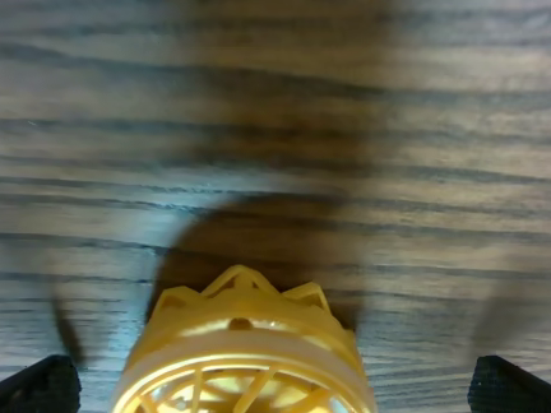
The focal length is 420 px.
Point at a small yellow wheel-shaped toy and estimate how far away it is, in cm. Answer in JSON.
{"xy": [241, 388], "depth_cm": 7.1}
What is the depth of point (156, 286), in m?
0.089
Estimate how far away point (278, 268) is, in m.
0.087
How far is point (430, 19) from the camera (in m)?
0.064
